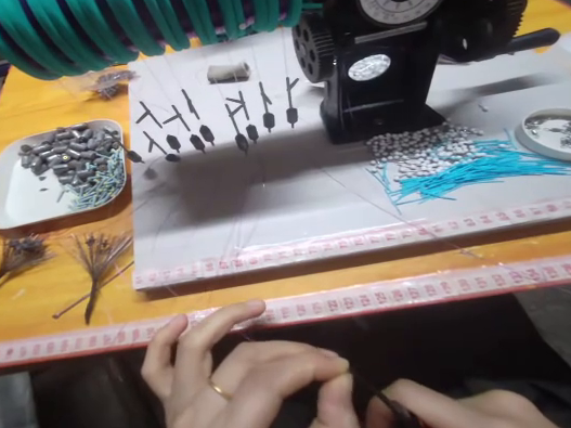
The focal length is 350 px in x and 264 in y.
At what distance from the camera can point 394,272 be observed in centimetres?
26.6

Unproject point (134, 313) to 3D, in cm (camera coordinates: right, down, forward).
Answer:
(-10.7, 9.1, 25.6)

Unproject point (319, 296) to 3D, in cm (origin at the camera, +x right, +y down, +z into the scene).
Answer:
(1.8, 6.7, 25.9)

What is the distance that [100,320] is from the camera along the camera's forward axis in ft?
0.836

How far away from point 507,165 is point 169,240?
0.250 m

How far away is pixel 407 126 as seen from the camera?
286mm

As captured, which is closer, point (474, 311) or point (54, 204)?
point (54, 204)

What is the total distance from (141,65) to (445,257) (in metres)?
0.384

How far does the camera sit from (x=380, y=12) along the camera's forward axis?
17.6 cm

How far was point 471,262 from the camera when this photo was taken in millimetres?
267

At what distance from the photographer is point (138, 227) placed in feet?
0.866

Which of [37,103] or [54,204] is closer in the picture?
[54,204]

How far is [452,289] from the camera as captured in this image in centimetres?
26.0

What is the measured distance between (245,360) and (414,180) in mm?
184

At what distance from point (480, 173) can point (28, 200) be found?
1.241 feet

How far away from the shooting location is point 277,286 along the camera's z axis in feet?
0.876

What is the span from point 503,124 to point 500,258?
13.3 centimetres

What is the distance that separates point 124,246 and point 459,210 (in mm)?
244

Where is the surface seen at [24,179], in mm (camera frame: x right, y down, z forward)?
(-262, -40, 306)

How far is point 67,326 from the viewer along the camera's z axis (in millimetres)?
254
